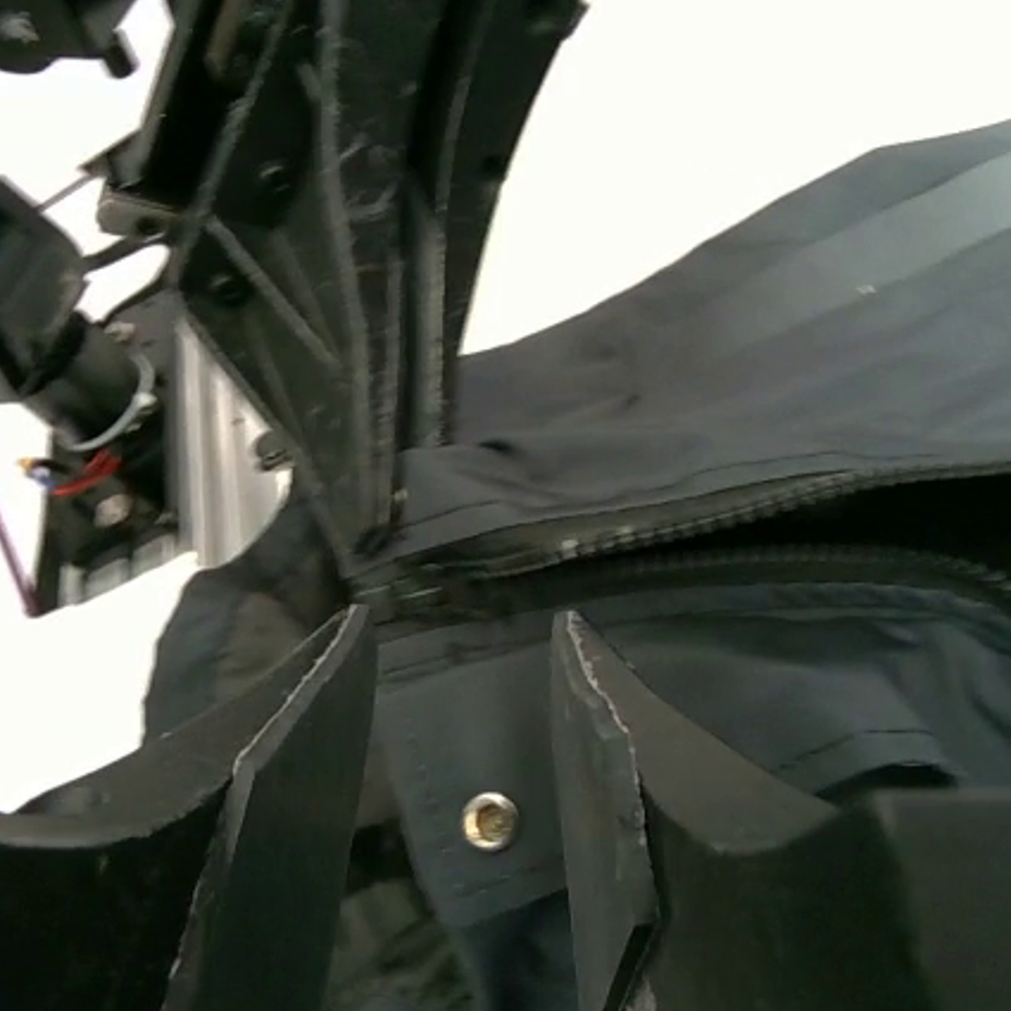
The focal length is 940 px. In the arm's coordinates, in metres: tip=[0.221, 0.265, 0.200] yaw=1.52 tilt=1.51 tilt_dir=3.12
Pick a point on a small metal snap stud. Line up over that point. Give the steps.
Small metal snap stud: pixel (488, 819)
Going straight down, the gripper lands at: (707, 902)
Offset right in the image ≈ -0.016 m
Offset up in the image ≈ -0.013 m, after correcting for the viewing angle (in raw pixels, the point is above the landing spot)
Image right, in the arm's axes = (cos(yaw), sin(yaw)) = (cos(1.52), sin(1.52)) = (0.051, 0.999)
Image up, in the arm's axes = (-sin(yaw), cos(yaw)) = (-0.999, 0.051)
Move = offset right × image right + offset up × image up = -0.016 × (0.051, 0.999) + (-0.013) × (-0.999, 0.051) = (0.012, -0.017) m
New position = tip + move = (0.221, 0.265) + (0.012, -0.017) = (0.233, 0.248) m
Length of the move = √(0.012² + (-0.017)²) = 0.021 m
Lined up before the move (within 0.02 m)? 0.021 ≥ 0.02, so no
